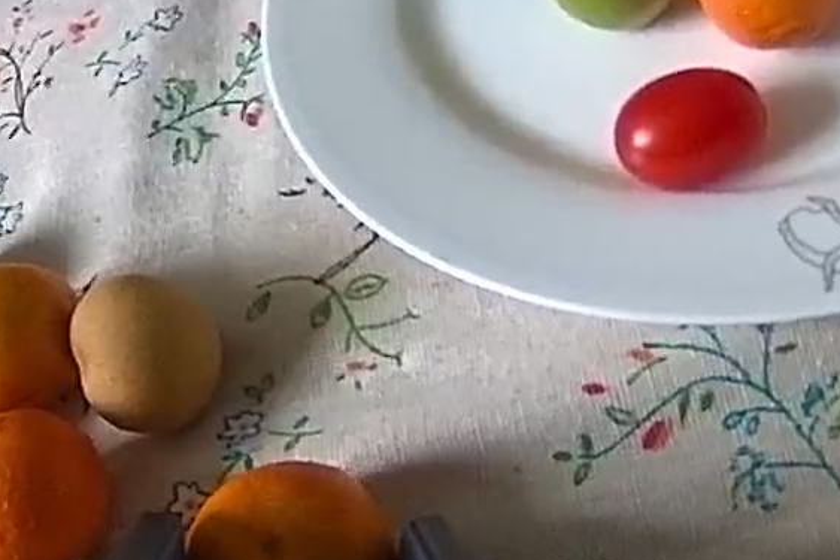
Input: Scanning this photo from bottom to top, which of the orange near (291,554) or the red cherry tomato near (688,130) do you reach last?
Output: The red cherry tomato
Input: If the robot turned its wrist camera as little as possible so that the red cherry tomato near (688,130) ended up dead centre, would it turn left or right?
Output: Right
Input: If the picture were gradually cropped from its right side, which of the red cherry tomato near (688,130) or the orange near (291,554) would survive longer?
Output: The orange
